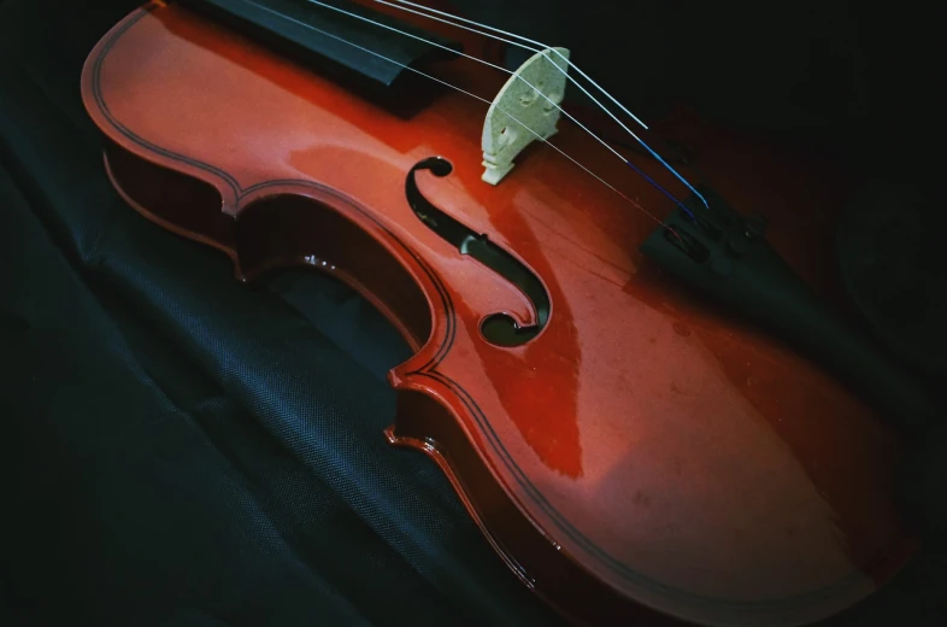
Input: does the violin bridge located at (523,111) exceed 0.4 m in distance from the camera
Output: No
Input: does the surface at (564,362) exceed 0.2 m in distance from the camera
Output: Yes
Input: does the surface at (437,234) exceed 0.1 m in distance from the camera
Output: Yes
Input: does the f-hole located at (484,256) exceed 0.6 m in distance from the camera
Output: No
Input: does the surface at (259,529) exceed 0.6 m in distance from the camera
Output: No
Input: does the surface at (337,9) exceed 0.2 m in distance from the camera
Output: Yes
